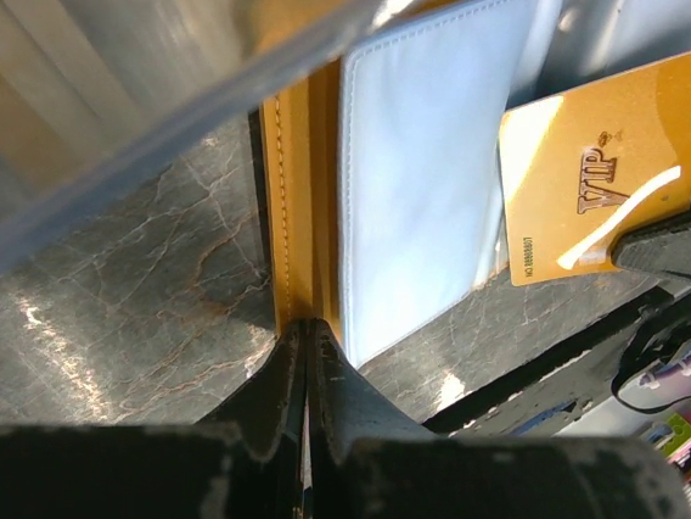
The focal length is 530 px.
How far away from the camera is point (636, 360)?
1.227 ft

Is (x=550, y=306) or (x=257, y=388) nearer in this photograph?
(x=257, y=388)

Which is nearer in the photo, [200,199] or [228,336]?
[200,199]

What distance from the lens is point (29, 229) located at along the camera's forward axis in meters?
0.091

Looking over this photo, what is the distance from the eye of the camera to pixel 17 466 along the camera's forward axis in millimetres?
30

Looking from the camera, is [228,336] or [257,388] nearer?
[257,388]

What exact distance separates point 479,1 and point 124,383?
0.389ft

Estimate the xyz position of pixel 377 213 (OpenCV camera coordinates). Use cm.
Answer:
(0.8, -1.1, 12.9)

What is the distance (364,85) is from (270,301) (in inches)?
2.44

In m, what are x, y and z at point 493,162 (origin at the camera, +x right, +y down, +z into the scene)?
(0.039, -0.026, 0.144)

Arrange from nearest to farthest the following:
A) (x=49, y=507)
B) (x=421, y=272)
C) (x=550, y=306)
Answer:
(x=49, y=507) < (x=421, y=272) < (x=550, y=306)

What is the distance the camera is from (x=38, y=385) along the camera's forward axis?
114 millimetres

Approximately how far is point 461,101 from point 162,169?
68 millimetres

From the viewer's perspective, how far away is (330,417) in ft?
0.262

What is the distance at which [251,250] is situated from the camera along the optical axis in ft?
0.407

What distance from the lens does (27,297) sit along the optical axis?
3.92 inches

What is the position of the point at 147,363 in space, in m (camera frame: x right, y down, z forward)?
(-0.050, 0.026, 0.129)

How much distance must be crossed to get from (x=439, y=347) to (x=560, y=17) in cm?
12.8

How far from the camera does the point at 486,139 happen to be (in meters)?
0.135

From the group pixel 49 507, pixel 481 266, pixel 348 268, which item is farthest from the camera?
pixel 481 266

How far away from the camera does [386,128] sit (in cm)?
11.5
